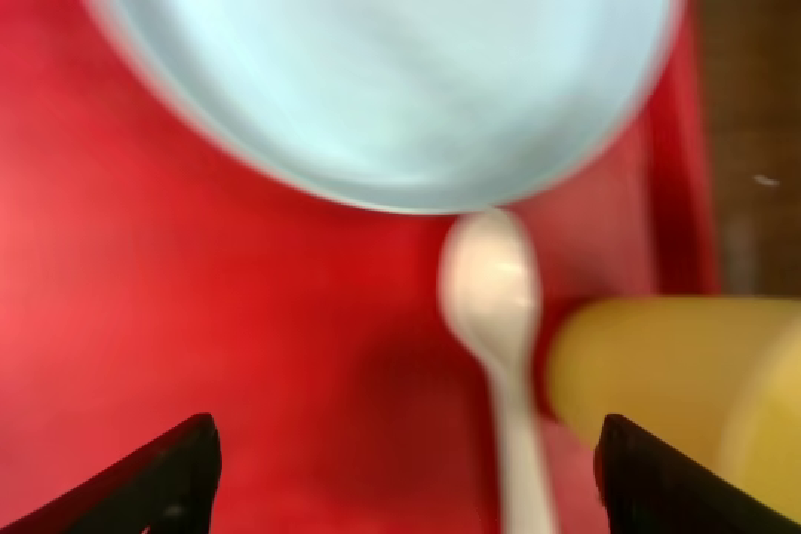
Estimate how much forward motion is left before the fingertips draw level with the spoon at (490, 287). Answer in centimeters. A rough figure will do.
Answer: 7 centimeters
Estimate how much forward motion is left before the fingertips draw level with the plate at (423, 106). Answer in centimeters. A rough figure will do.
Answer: 10 centimeters
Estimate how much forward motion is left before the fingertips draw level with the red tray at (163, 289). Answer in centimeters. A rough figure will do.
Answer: 5 centimeters
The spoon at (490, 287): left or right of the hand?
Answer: Right
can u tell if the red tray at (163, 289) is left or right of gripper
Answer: Left
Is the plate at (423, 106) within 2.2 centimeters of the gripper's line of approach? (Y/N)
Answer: N
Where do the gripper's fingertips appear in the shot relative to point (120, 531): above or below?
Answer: Above
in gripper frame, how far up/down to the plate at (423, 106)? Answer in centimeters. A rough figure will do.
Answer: Up: 5 centimeters
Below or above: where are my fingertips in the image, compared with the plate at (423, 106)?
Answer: Below
